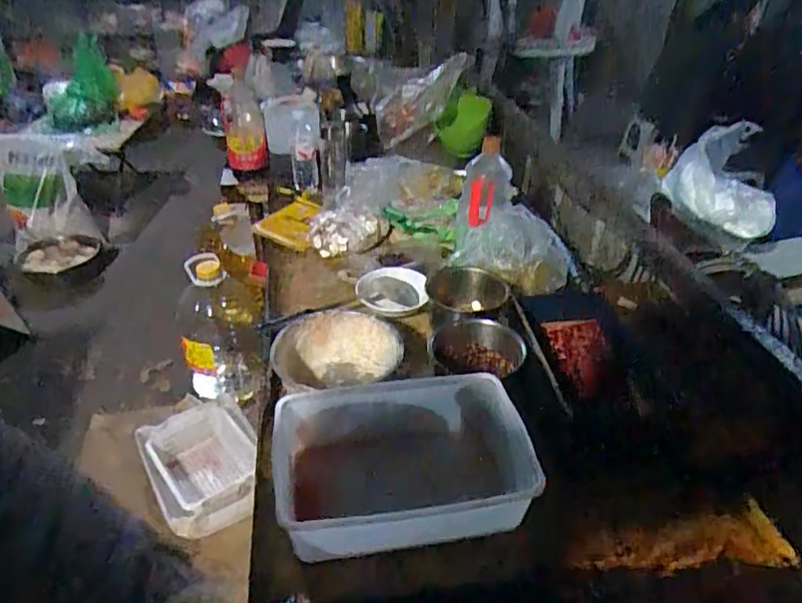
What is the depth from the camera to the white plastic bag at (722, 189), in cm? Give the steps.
Edges: (742, 120), (742, 239)
True span across the view ≈ 29.4 cm
Span in the image = 239 − 120 = 119 px
Focal length ≈ 590 px
Distance from the camera = focal length × true span ÷ span in the image = 590 × 29.4 ÷ 119 = 145.8 cm
